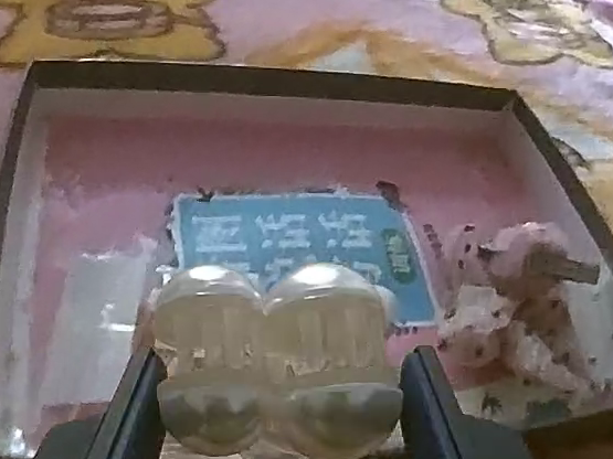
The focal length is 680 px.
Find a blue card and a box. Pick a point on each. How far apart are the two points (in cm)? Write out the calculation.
Blue card: pixel (265, 235), depth ≈ 33.3 cm
Box: pixel (112, 141), depth ≈ 36.2 cm
Gap across the image ≈ 9.8 cm
Depth gap = 36.2 − 33.3 = 2.9 cm
Straight-line distance = √(gap across the image² + depth gap²) = √(9.8² + 2.9²) = 10.2 cm
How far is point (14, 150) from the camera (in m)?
0.308
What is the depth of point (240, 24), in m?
0.477
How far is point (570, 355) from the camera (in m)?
0.280
